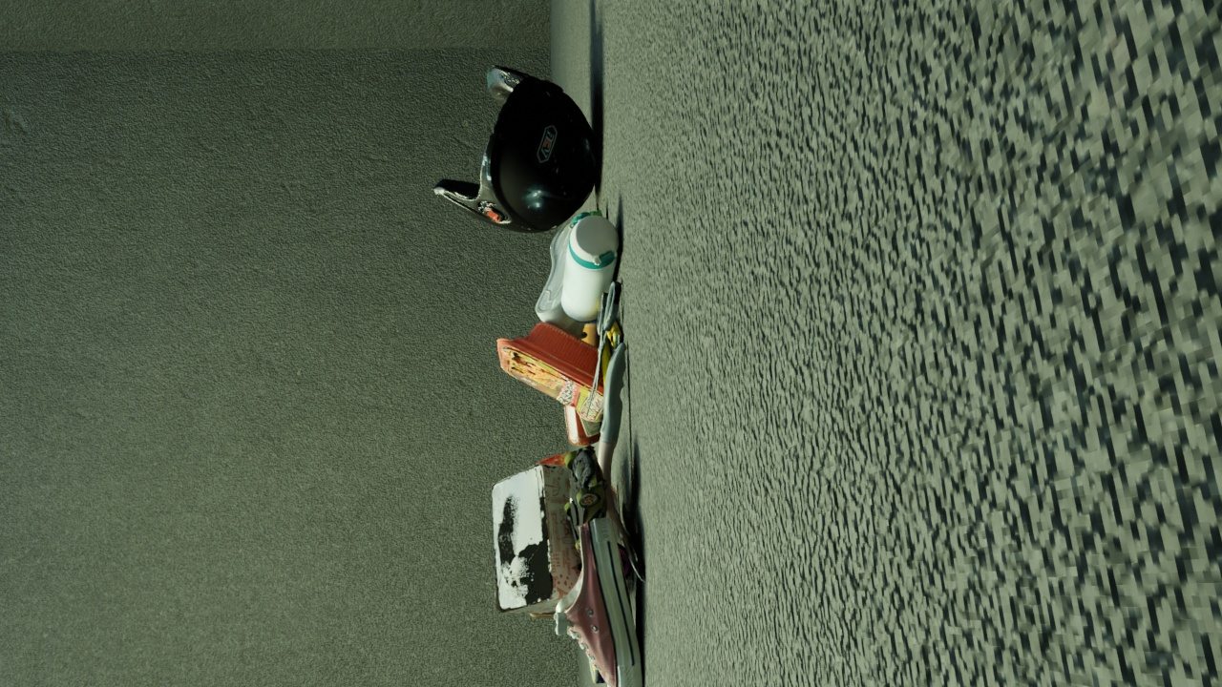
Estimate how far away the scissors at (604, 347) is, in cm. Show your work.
Edge pixels: (609, 284), (594, 402)
Actual size across the view: about 14.9 cm
Apparent size = sqrt((609 - 594)^2 + (402 - 284)^2) = 119 px
Focal length: about 880 px
Distance = focal length * actual size / apparent size = 880 * 14.9 / 119 = 110.2 cm
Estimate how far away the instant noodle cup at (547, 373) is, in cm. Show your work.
Edge pixels: (497, 339), (602, 403)
Actual size across the view: about 18.4 cm
Apparent size = sqrt((602 - 497)^2 + (403 - 339)^2) = 123 px
Distance = focal length * actual size / apparent size = 880 * 18.4 / 123 = 131.6 cm
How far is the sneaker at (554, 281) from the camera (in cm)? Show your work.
Edge pixels: (580, 212), (565, 331)
Actual size across the view: about 18.6 cm
Apparent size = sqrt((580 - 565)^2 + (331 - 212)^2) = 120 px
Distance = focal length * actual size / apparent size = 880 * 18.6 / 120 = 136.4 cm
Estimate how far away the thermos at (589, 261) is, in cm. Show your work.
Edge pixels: (599, 215), (577, 321)
Actual size across the view: about 14.3 cm
Apparent size = sqrt((599 - 577)^2 + (321 - 215)^2) = 108 px
Distance = focal length * actual size / apparent size = 880 * 14.3 / 108 = 116.5 cm
